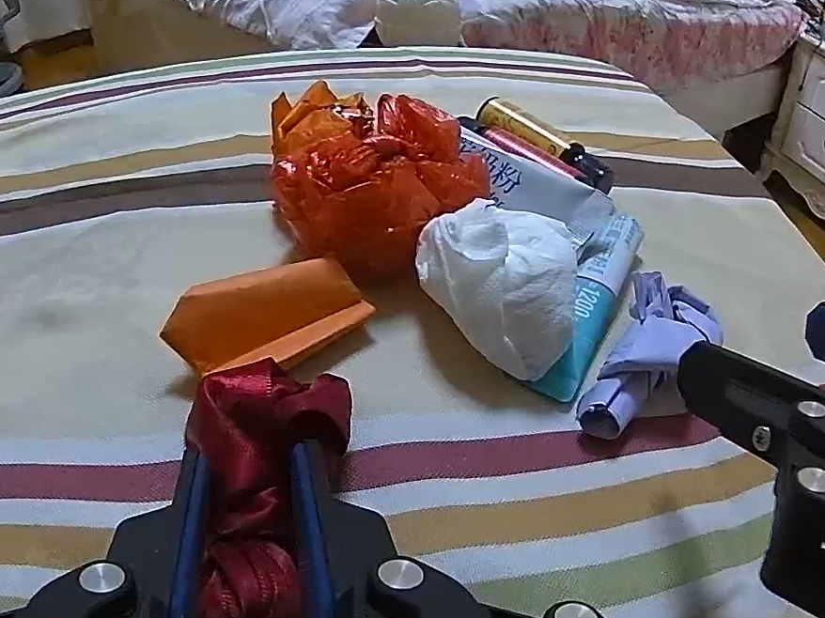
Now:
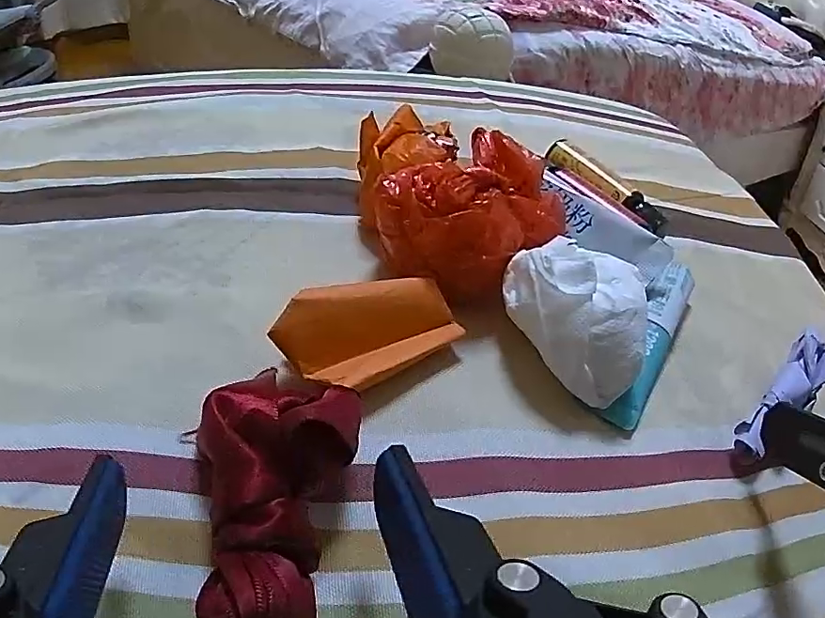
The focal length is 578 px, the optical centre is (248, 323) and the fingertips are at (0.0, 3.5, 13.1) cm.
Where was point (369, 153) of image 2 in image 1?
[276, 135]
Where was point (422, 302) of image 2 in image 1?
[325, 284]
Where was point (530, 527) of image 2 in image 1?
[444, 517]
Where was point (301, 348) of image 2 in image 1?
[195, 346]
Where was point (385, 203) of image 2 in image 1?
[282, 184]
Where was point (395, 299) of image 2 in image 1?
[294, 283]
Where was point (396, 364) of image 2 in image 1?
[300, 352]
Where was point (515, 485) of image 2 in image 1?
[429, 472]
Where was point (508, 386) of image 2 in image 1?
[428, 365]
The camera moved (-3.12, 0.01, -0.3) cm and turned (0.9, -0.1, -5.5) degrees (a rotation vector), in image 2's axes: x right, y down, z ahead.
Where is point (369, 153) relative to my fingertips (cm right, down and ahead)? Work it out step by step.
Same point in image 1: (276, 135)
Lens distortion: small
With the camera's turn undone = (276, 135) rotated by (-0.9, 0.1, 5.5) degrees = (294, 149)
Parallax in x = 294 - 369 = -75 px
Pixels from centre = 294 - 248 = 46 px
Depth = (focal length × move right - pixels from centre × move ahead) / parallax = (578 × (-3.12) - 46 × (-0.3)) / (-75) = (-1803.36 - (-13.8)) / (-75) = -1789.56 / (-75) = 23.9 cm
Right of the camera ≈ 5.2 cm
Down from the camera ≈ -7.4 cm
From the fingertips = (right, down, depth) - fingertips = (5.2, -7.4, 23.9) - (0.0, 3.5, 13.1) = (5.2, -10.9, 10.8) cm
If I closed now, would that point be between the fingertips? no
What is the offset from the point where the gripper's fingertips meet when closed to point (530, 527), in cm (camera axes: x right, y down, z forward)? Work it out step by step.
Same point in image 1: (444, 517)
Lens distortion: too large to triangulate
Depth ≈ 13.7 cm
Right of the camera ≈ 7.7 cm
Down from the camera ≈ 5.5 cm
From the fingertips = (right, down, depth) - fingertips = (7.7, 5.5, 13.7) - (0.0, 3.5, 13.1) = (7.7, 2.0, 0.6) cm
If I closed now, would that point be between the fingertips? no
